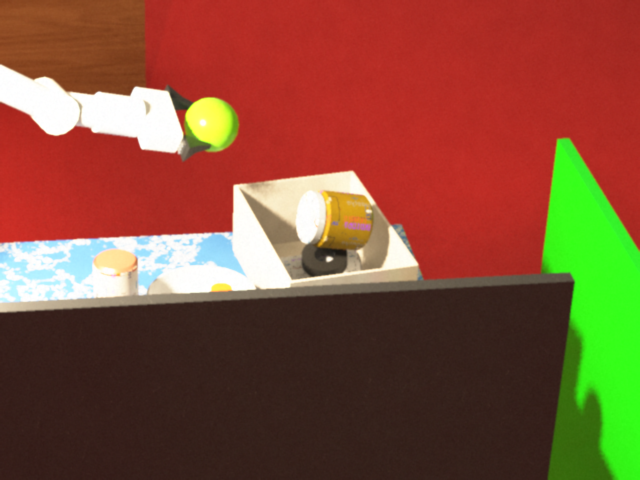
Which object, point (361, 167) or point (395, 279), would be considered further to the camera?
point (361, 167)

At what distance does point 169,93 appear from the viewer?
8.587ft

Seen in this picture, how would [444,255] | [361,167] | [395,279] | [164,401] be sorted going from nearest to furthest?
[164,401] < [395,279] < [444,255] < [361,167]

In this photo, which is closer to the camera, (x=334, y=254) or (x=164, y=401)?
(x=164, y=401)

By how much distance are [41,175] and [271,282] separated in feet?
7.470

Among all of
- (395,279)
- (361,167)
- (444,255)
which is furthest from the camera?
(361,167)

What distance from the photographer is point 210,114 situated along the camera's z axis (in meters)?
2.577

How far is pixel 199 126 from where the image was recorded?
2.578 m

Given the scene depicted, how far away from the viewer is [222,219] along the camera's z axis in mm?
4551

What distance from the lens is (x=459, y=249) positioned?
14.654 ft

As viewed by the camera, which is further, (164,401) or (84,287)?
(84,287)

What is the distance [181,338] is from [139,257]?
32.72 inches

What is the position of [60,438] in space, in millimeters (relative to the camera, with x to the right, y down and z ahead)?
(-300, 230, 1969)

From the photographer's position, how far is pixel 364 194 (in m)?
2.712

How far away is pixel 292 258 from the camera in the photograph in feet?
8.692

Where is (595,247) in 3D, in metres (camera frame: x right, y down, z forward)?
(0.433, 0.012, 2.675)

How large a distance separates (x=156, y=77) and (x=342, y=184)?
261.0 centimetres

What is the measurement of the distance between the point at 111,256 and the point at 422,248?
2.039 metres

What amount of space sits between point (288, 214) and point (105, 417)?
2.829 feet

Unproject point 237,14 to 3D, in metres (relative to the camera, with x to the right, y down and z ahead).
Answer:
(-0.278, -0.760, 5.736)

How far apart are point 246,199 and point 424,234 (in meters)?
1.843

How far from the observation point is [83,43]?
16.504 feet

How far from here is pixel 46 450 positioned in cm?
197.4
